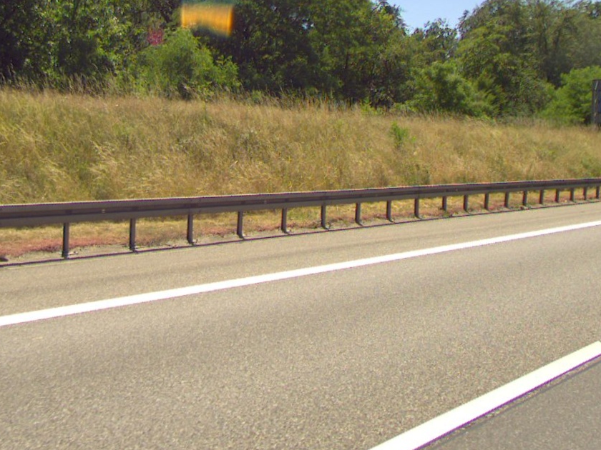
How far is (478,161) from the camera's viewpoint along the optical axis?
27.4 m

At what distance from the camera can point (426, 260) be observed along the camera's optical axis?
10913 millimetres

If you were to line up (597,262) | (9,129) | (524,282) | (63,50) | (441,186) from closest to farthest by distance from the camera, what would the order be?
1. (524,282)
2. (597,262)
3. (9,129)
4. (441,186)
5. (63,50)

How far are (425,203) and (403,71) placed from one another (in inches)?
1437

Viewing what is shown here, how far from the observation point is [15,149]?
13654mm

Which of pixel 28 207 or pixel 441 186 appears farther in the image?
pixel 441 186

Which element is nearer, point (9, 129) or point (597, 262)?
point (597, 262)

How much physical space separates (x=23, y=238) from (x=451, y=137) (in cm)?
2127

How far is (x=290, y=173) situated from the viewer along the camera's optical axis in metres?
18.6

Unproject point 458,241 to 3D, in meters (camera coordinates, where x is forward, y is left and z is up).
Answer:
(13.37, -2.67, -0.23)

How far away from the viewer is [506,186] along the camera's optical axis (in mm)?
22553

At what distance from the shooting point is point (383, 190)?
1749 cm

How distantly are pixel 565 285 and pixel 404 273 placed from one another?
5.75 ft

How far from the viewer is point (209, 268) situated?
9.46 m

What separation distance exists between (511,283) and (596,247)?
14.6 feet

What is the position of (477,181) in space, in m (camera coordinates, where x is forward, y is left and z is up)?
(21.06, -4.75, 1.21)

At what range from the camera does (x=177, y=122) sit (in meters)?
18.2

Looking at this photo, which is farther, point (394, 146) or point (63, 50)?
point (63, 50)

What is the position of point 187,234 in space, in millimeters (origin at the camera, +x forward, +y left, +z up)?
(12771, 2026, -186)

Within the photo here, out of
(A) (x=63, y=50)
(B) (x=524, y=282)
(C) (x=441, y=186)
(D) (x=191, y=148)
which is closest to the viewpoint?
(B) (x=524, y=282)

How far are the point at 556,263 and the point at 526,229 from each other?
4.87m

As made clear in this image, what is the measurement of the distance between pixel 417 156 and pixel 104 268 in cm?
1539

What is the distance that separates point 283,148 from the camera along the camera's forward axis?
19914 millimetres
